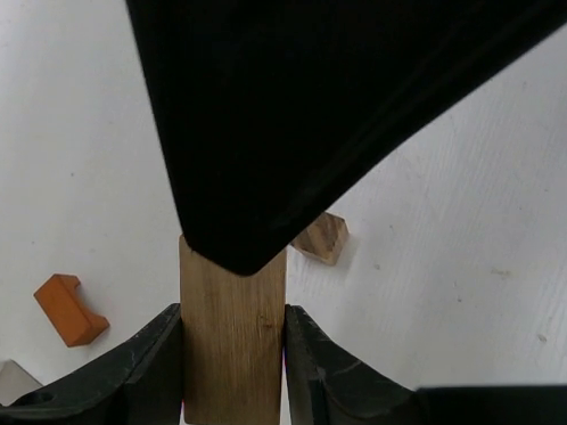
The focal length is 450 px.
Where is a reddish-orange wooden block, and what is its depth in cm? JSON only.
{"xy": [74, 321], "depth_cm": 37.6}
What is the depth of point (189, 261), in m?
0.127
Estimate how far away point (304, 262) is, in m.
0.359
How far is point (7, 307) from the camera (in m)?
0.429
